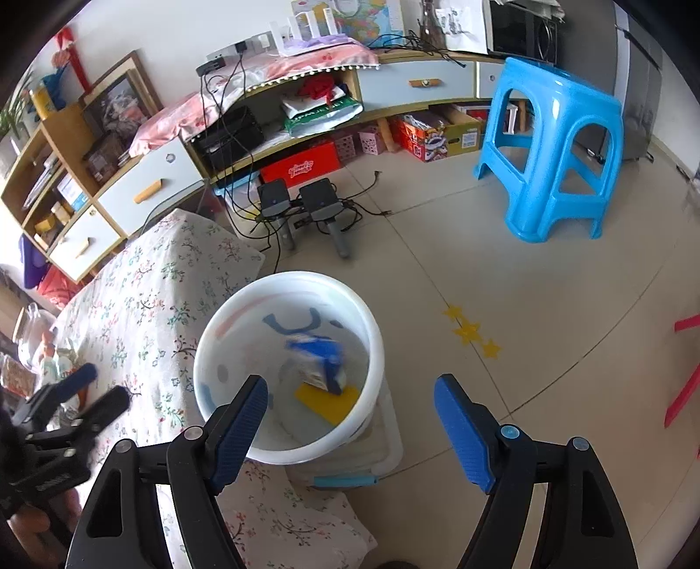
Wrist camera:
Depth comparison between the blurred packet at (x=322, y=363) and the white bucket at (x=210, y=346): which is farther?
blurred packet
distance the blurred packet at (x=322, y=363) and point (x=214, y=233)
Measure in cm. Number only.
33.2
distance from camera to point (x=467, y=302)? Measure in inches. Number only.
22.0
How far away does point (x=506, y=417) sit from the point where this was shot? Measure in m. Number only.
0.422
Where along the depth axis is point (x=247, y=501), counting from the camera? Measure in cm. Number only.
18.7
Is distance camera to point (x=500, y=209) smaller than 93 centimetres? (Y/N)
Y
